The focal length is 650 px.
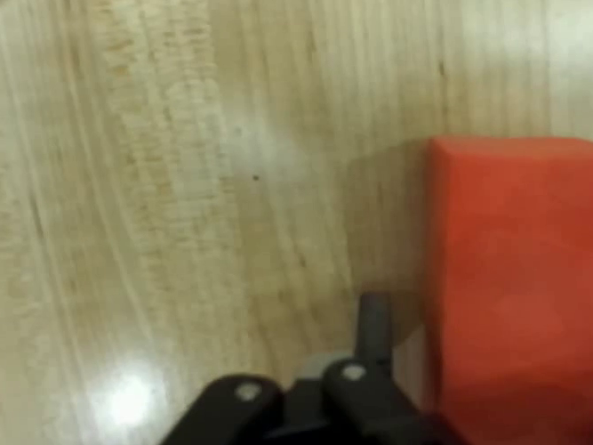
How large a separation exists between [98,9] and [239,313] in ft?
0.27

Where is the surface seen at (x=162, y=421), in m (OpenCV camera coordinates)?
(-0.036, 0.054, 0.180)

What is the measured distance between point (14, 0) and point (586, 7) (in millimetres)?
135

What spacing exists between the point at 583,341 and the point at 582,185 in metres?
0.03

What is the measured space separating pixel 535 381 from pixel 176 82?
0.359 feet

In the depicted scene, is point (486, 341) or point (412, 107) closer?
point (486, 341)

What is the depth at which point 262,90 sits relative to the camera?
165mm

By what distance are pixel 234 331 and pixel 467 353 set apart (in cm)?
6.8

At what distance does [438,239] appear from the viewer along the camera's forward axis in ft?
0.44

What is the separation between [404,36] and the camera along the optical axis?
0.16 m

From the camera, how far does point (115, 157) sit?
170mm

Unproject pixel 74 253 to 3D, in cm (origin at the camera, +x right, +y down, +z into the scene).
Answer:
(-5.5, 0.8, 17.4)

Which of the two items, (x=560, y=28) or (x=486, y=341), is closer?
(x=486, y=341)

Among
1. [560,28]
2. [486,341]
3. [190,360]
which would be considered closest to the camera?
[486,341]

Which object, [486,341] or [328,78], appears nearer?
[486,341]

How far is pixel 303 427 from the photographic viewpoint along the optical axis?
112 mm

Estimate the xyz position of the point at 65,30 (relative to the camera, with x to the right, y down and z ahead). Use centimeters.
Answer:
(-5.3, -4.5, 16.6)

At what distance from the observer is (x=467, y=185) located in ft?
0.41

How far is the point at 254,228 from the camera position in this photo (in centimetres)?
17.0

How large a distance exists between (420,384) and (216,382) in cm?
7.5

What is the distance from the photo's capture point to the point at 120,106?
16.8 cm

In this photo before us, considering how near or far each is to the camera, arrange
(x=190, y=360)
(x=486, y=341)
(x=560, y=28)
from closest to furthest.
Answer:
(x=486, y=341) < (x=560, y=28) < (x=190, y=360)

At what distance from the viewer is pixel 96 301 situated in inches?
6.92
